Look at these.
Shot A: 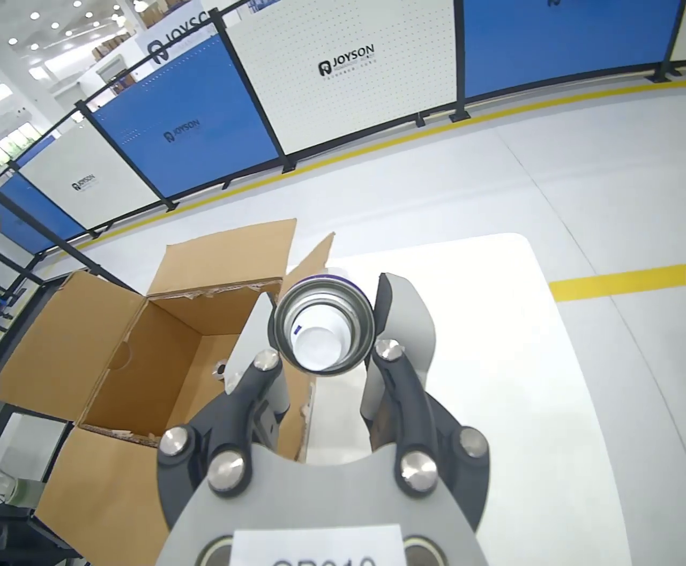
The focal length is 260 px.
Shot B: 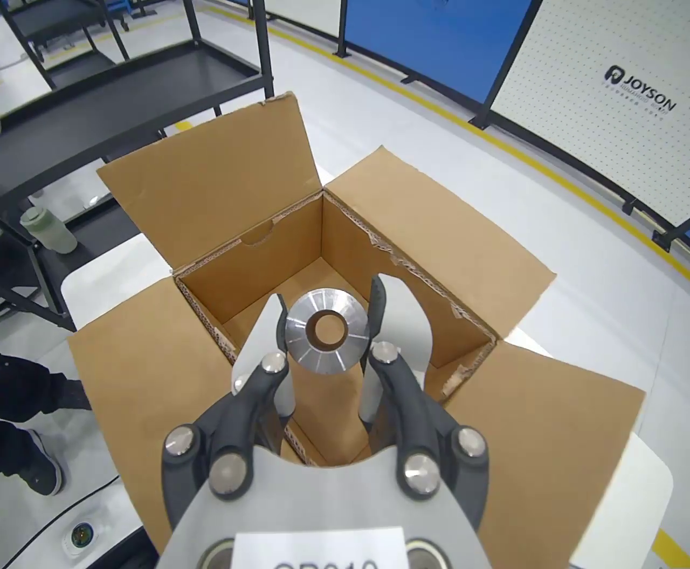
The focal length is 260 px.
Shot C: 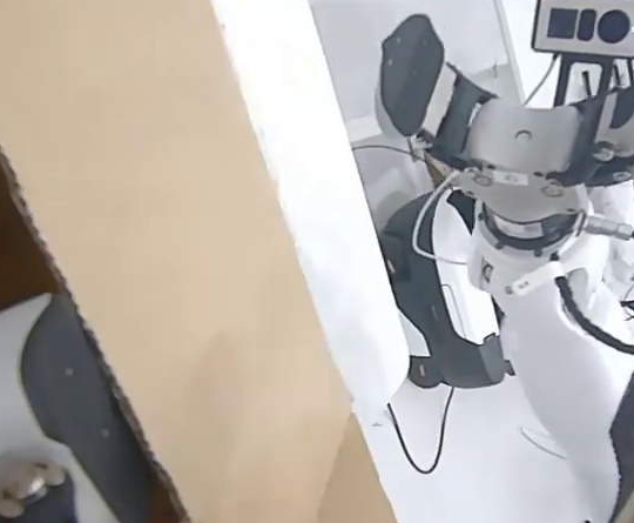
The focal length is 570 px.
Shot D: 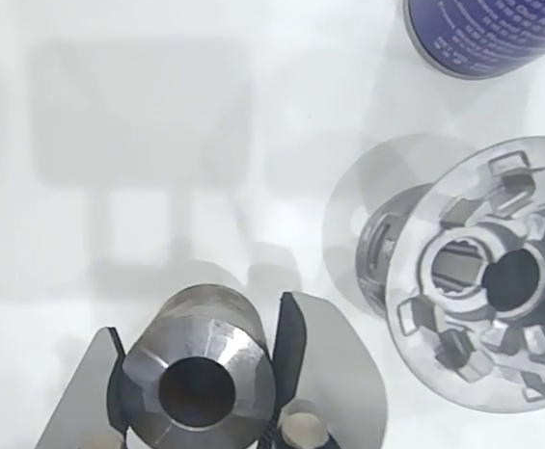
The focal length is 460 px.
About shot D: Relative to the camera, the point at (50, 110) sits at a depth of 145 mm.
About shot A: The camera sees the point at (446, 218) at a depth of 1428 mm.
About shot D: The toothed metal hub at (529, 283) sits 108 mm from the camera.
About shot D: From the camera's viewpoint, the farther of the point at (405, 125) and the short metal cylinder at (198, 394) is the point at (405, 125).
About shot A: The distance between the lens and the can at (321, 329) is 92 mm.
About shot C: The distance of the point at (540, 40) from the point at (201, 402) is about 308 mm.
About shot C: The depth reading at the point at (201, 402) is 138 mm.
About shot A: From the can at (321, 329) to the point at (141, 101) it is 2888 mm.
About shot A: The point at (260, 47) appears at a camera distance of 1724 mm.
